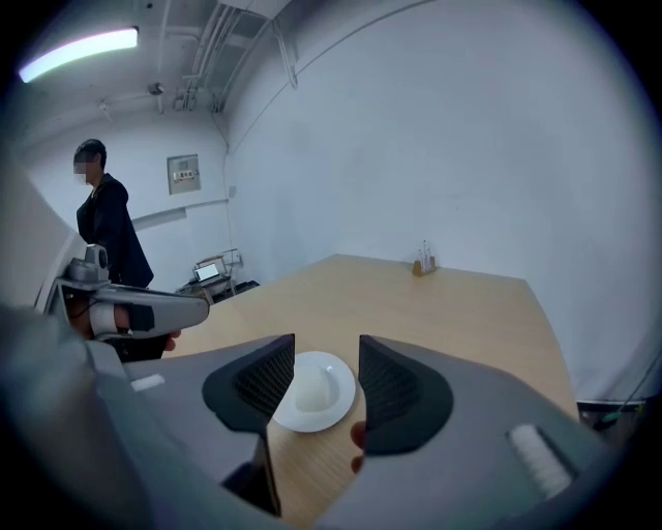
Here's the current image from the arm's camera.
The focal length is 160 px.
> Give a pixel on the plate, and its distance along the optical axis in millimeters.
(x=340, y=394), 211 mm
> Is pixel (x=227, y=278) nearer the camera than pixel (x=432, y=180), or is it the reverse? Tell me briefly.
Going with pixel (x=432, y=180).
